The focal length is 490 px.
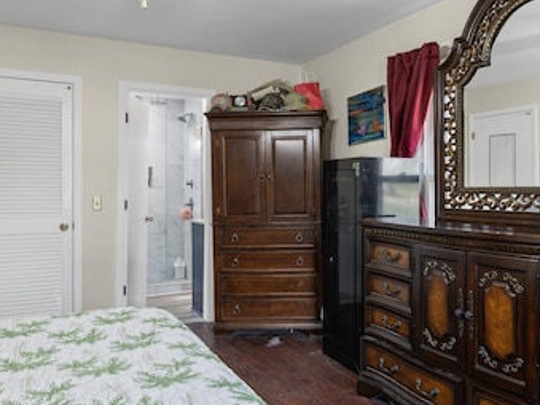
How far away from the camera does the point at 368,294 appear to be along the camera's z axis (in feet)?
9.33

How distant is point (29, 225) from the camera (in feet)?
13.6

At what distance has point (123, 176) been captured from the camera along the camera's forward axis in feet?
14.4

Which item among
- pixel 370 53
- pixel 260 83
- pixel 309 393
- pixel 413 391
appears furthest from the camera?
pixel 260 83

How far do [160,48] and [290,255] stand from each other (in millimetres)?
2172

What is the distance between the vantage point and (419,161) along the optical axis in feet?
11.1

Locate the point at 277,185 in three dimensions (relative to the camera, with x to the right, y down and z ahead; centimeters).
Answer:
(8, -14, 412)

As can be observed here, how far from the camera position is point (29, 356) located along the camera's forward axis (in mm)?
1810

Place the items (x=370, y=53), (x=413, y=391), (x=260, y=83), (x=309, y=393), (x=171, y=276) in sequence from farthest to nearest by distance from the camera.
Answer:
(x=171, y=276) > (x=260, y=83) > (x=370, y=53) > (x=309, y=393) > (x=413, y=391)

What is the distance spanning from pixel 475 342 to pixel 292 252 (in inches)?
83.3

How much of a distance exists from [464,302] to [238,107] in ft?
8.86

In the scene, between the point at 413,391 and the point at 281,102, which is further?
the point at 281,102

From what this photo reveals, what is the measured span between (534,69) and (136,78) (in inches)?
129

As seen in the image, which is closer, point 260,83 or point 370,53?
point 370,53

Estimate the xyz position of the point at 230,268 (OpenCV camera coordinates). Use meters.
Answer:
(-0.31, 0.55, 4.16)

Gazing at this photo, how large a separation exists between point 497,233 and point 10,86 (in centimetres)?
377

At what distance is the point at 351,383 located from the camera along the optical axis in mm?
3106

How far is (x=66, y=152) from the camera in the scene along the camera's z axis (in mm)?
4218

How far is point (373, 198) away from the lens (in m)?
3.33

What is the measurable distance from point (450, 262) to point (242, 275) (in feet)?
7.25

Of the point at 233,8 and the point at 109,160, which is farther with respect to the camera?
the point at 109,160

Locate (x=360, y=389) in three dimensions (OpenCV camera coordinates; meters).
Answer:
(0.55, 1.11, 2.88)

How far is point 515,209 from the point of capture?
235 centimetres
